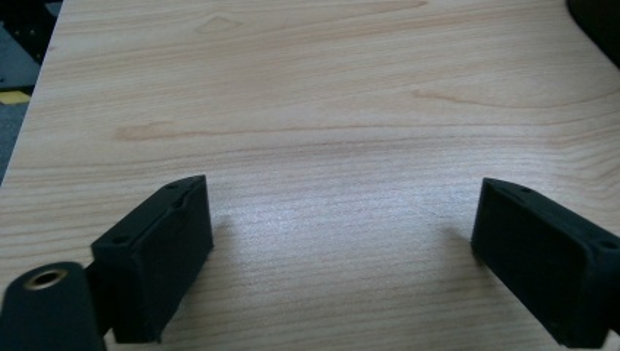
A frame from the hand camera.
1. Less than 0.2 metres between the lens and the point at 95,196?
Yes
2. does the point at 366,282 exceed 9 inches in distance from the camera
No
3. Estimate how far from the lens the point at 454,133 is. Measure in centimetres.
Approximately 11.8 centimetres
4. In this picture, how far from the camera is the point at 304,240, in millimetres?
Approximately 100 millimetres
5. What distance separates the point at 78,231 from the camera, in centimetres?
Approximately 10.2 centimetres
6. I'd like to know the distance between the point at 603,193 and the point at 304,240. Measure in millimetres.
Approximately 102 millimetres
